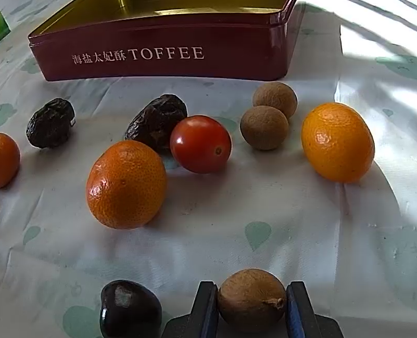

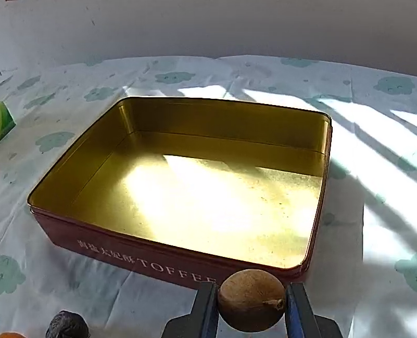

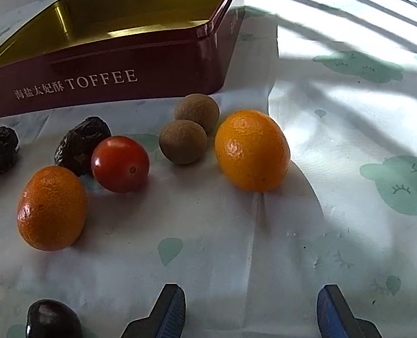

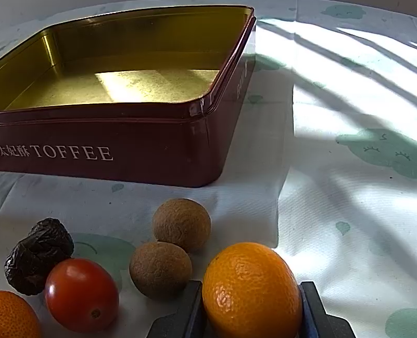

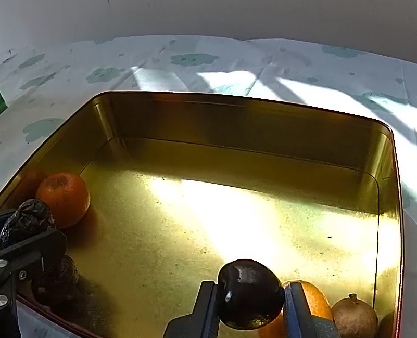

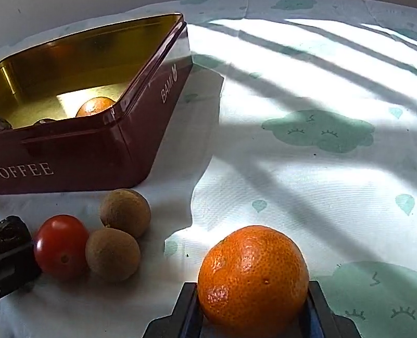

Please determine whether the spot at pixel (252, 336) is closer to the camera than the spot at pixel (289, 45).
yes
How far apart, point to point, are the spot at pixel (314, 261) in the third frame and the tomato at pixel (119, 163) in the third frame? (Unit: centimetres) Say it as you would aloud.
ten centimetres
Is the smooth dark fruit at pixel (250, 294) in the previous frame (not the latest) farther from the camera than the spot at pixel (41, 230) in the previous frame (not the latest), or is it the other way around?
the spot at pixel (41, 230) in the previous frame (not the latest)
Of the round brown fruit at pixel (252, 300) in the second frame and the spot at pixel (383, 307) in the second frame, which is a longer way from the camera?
the spot at pixel (383, 307) in the second frame
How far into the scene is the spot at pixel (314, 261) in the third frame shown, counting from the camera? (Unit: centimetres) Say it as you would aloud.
thirteen centimetres
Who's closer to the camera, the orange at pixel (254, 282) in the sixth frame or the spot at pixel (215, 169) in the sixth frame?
the orange at pixel (254, 282) in the sixth frame
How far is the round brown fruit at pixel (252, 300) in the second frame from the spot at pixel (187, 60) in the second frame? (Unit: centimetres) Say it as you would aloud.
fifty centimetres
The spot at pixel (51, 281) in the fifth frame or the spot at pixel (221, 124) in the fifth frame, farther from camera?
the spot at pixel (221, 124) in the fifth frame
